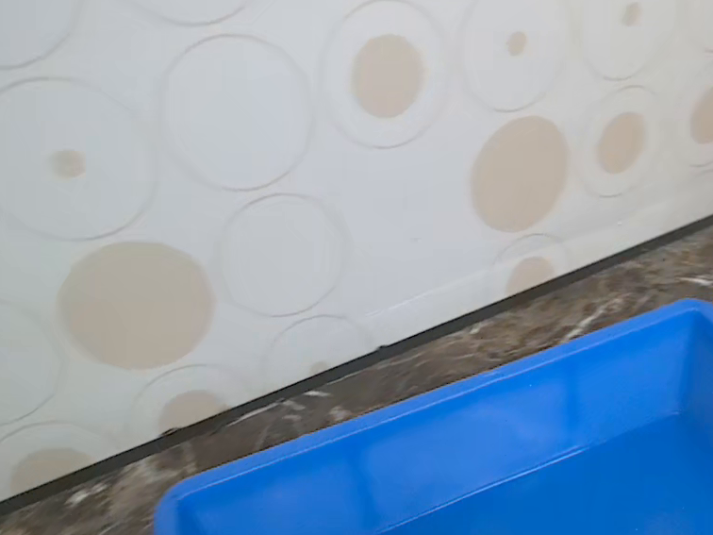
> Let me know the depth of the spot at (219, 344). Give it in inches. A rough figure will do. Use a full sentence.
In camera coordinates, the spot at (219, 344) has a depth of 22 in.
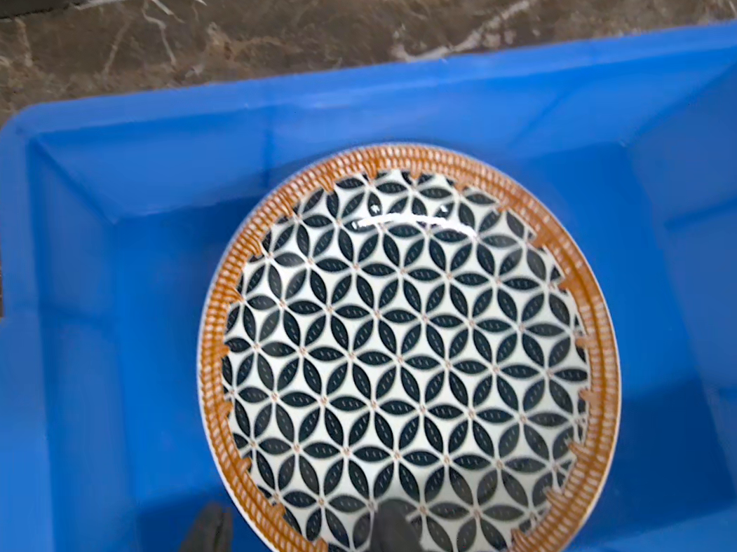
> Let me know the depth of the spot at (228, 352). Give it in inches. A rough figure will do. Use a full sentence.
In camera coordinates, the spot at (228, 352) has a depth of 9 in.
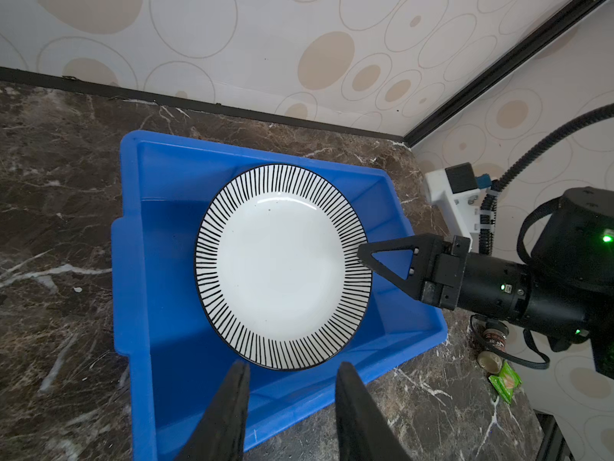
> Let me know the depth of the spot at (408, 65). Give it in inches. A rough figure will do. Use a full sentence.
In camera coordinates, the spot at (408, 65) has a depth of 21 in.
